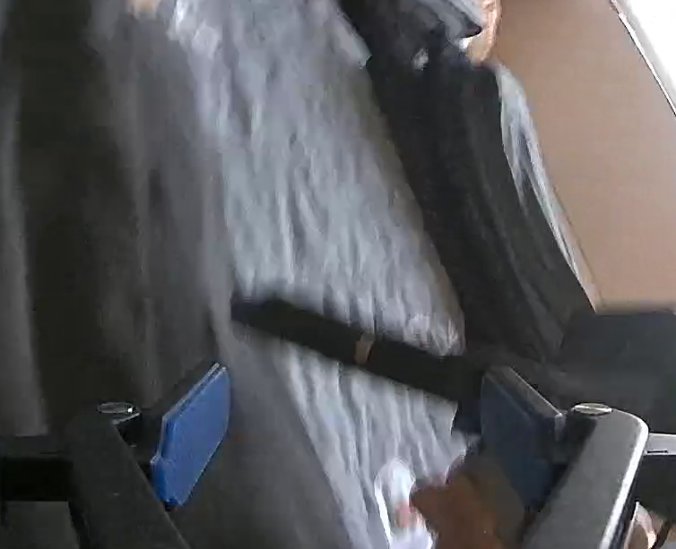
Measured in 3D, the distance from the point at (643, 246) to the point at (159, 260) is 1530 mm.
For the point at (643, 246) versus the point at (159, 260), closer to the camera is the point at (159, 260).
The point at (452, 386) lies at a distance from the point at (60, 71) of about 181 mm.
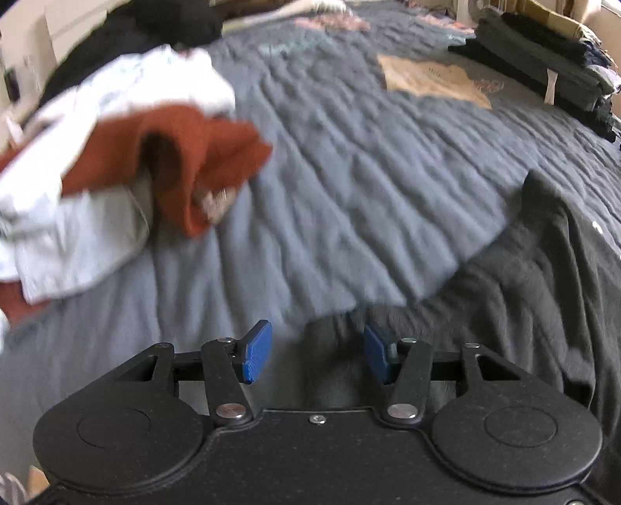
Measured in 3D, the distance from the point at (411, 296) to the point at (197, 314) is 144 mm.
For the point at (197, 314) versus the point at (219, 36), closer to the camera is the point at (197, 314).
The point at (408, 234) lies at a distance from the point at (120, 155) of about 253 mm.
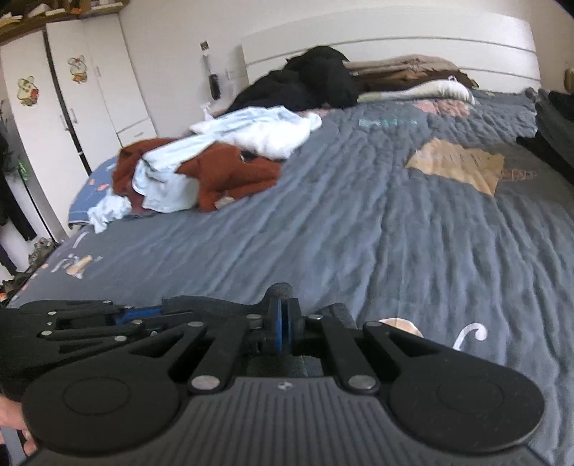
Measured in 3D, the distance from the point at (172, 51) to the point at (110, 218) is 1653 mm.
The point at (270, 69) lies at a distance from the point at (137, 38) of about 1282 mm.
